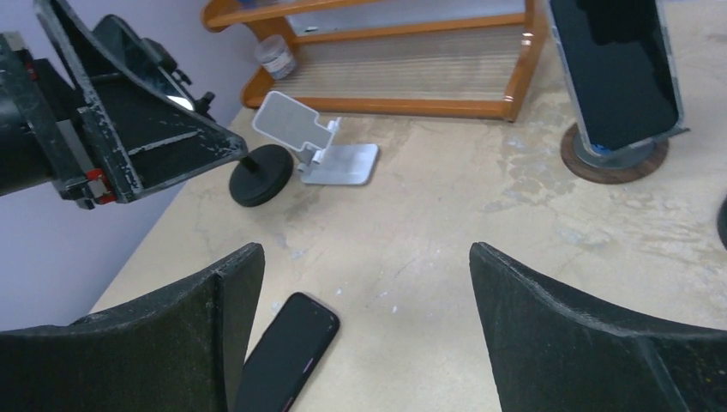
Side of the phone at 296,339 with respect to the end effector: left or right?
Left
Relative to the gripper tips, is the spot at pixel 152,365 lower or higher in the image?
Lower
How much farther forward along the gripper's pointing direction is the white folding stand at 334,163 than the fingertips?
~29.9 centimetres
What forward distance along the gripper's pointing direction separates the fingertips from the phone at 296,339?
~6.0 centimetres
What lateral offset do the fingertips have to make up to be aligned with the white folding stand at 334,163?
4.8 centimetres left
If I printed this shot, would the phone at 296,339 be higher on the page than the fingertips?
No
